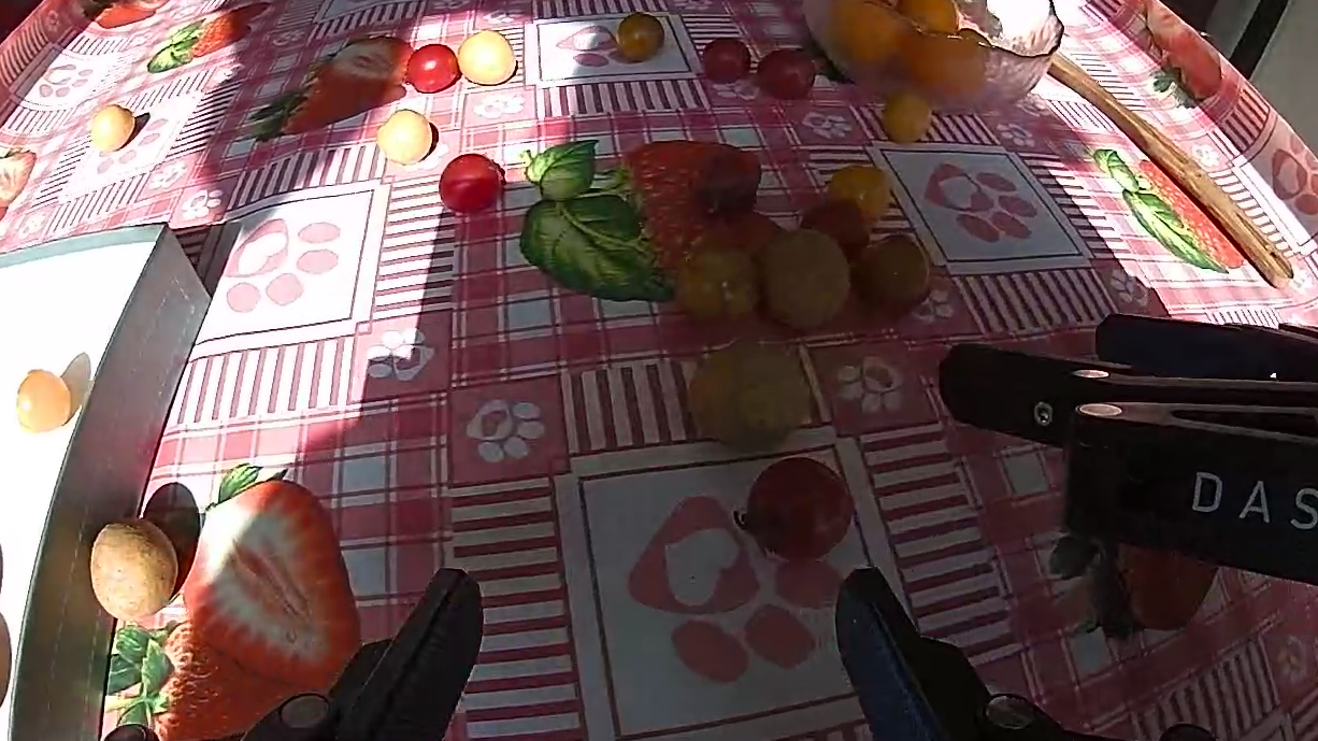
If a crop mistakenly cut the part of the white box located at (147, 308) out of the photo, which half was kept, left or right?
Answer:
right
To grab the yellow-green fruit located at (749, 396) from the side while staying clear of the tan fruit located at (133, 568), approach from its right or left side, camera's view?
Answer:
right
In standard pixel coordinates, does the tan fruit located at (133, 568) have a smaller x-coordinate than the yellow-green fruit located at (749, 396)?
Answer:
yes
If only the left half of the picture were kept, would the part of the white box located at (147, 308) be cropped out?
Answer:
no
